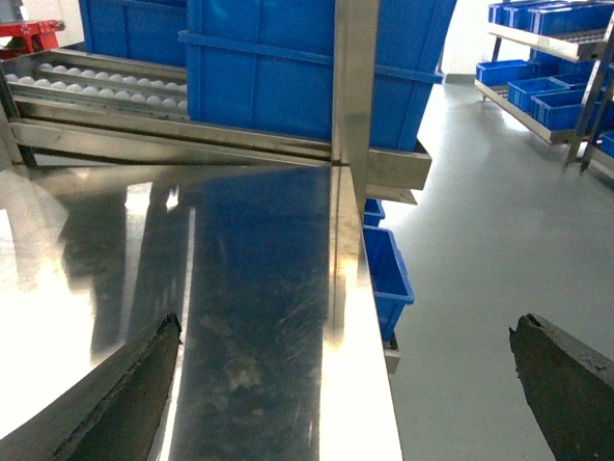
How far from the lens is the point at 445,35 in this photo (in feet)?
2.316

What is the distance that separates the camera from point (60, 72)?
104.5cm

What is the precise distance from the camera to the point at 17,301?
1.371 ft

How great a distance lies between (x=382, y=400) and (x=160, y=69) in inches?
44.08

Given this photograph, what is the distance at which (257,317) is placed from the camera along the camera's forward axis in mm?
404

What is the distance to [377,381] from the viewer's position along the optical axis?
13.35 inches

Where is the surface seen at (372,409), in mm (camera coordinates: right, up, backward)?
(50, -137, -315)

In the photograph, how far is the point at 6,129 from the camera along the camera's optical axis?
72.0 cm

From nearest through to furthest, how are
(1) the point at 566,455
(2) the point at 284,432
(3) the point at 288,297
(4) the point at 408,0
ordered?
(1) the point at 566,455, (2) the point at 284,432, (3) the point at 288,297, (4) the point at 408,0

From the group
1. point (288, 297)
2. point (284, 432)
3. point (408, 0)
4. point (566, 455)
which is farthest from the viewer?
point (408, 0)

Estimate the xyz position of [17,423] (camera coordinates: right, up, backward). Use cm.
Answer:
(-21.2, -14.1, -30.0)

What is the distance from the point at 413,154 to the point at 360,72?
22.0 cm

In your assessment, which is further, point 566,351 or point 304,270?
point 304,270

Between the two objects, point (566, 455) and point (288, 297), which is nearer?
point (566, 455)

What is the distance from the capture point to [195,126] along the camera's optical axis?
766 millimetres

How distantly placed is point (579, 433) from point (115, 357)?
9.0 centimetres

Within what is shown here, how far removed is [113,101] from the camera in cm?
93.4

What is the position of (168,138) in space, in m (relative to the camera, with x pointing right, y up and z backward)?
(-0.262, 0.173, -0.778)

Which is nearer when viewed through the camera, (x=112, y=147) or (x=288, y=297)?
(x=288, y=297)

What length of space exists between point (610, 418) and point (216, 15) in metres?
0.795

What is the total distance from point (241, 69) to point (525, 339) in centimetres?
76.2

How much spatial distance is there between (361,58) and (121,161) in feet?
1.555

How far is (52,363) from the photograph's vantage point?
349mm
